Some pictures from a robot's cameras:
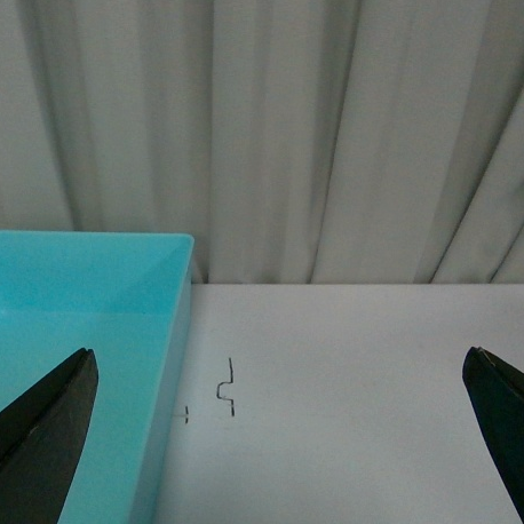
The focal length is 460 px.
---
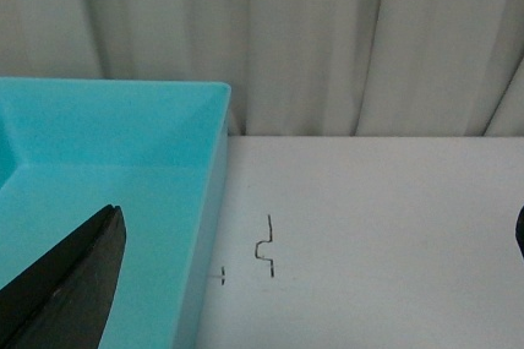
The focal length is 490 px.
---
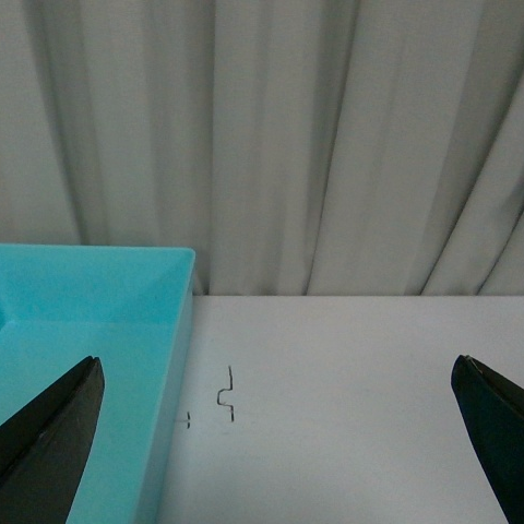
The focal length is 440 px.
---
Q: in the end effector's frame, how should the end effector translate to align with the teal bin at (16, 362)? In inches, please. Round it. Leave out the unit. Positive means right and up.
-9, -10
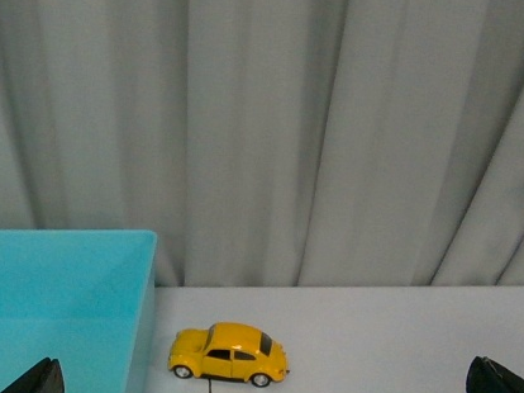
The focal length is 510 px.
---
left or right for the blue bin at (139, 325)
left
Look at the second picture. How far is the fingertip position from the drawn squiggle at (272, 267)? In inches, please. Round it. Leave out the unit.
13
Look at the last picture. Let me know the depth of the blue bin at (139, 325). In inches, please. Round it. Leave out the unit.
14
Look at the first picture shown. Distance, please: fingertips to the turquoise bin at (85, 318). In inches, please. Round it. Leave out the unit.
17
